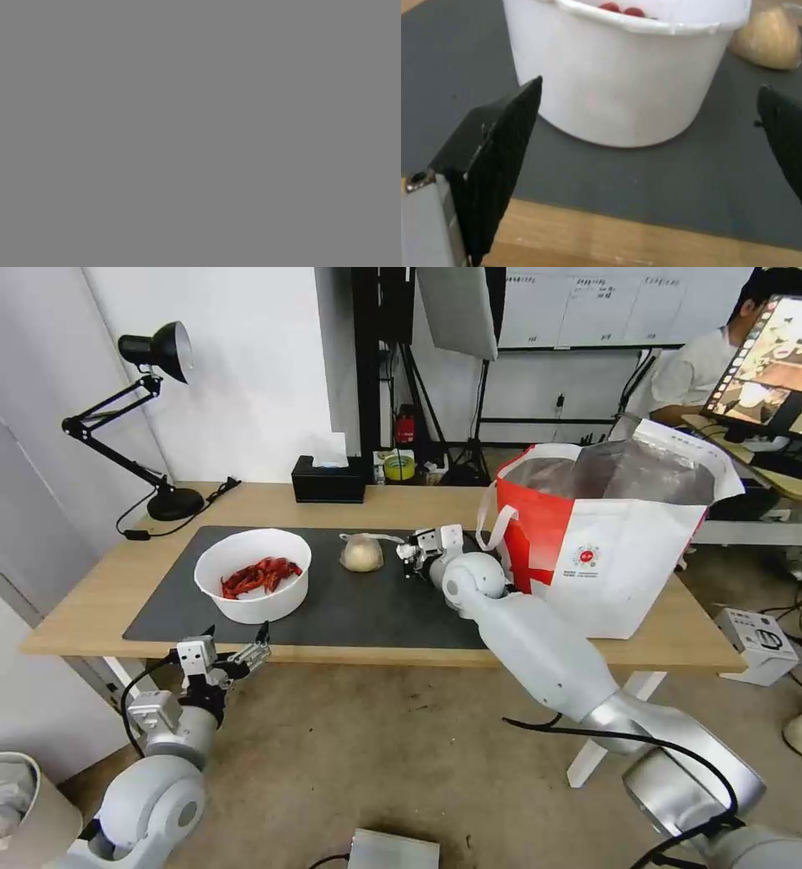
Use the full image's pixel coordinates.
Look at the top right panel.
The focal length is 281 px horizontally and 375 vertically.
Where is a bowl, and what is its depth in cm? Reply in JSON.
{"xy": [616, 41], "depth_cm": 17.2}
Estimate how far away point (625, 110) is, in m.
0.206
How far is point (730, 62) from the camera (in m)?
0.377
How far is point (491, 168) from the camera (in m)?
0.087
